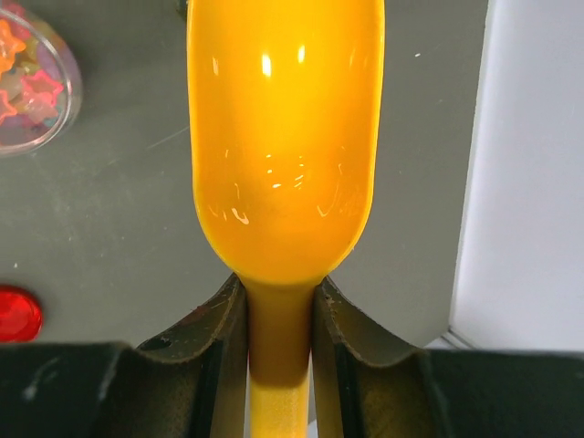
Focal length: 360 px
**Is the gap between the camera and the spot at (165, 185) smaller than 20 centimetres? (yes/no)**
No.

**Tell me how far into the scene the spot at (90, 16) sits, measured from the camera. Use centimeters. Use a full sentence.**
The picture puts the spot at (90, 16) at a depth of 25.5 centimetres.

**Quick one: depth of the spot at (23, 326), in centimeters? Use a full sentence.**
In camera coordinates, the spot at (23, 326) has a depth of 30.7 centimetres.

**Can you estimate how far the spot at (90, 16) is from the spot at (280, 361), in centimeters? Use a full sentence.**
The spot at (280, 361) and the spot at (90, 16) are 27.7 centimetres apart.

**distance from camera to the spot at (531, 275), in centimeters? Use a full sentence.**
Relative to the camera, the spot at (531, 275) sits at a depth of 55.0 centimetres.

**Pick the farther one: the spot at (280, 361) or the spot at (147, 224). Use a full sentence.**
When the spot at (280, 361) and the spot at (147, 224) are compared by camera distance, the farther is the spot at (147, 224).

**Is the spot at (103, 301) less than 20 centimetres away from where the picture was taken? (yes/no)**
No.

